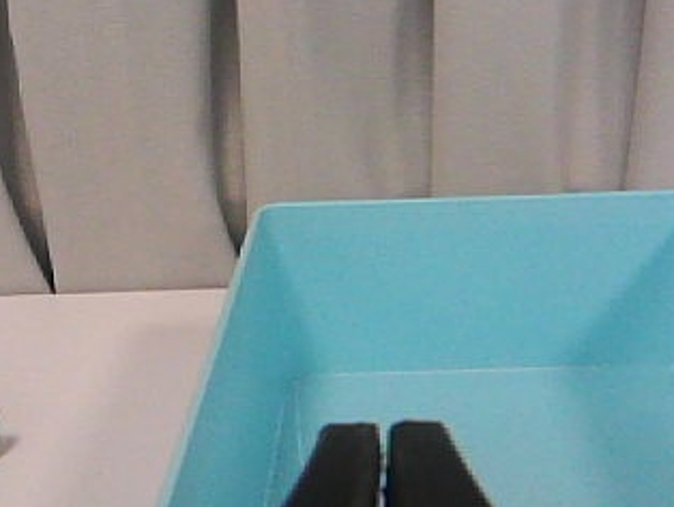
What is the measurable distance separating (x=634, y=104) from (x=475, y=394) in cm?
21.6

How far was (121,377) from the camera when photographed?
1.975ft

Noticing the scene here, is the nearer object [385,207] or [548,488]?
[548,488]

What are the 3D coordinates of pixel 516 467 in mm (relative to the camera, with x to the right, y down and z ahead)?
(85, 101, 498)

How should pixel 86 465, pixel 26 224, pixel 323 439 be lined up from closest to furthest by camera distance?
pixel 323 439 → pixel 86 465 → pixel 26 224

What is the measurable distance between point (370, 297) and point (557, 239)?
10.3cm

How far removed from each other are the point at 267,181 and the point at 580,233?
0.208m

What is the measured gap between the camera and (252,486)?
460 millimetres

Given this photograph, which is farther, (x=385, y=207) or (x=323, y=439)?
(x=385, y=207)

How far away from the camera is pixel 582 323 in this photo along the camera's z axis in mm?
561

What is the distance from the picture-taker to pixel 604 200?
1.752 ft

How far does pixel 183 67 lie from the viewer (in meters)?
0.623

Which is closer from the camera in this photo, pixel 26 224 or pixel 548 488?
pixel 548 488

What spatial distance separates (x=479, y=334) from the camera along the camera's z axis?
567 millimetres

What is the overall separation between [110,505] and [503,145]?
12.12 inches

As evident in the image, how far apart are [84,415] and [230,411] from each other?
172 millimetres

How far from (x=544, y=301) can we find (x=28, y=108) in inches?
12.70

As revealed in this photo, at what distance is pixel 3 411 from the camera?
1.892ft

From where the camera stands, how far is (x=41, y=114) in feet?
2.088

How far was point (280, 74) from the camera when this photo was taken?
614mm

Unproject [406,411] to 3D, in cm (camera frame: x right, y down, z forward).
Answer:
(3.6, 8.1, 54.4)

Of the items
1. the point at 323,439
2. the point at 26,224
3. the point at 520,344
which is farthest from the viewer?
the point at 26,224

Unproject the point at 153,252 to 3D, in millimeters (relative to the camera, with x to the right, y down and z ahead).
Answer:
(-118, -1, 686)
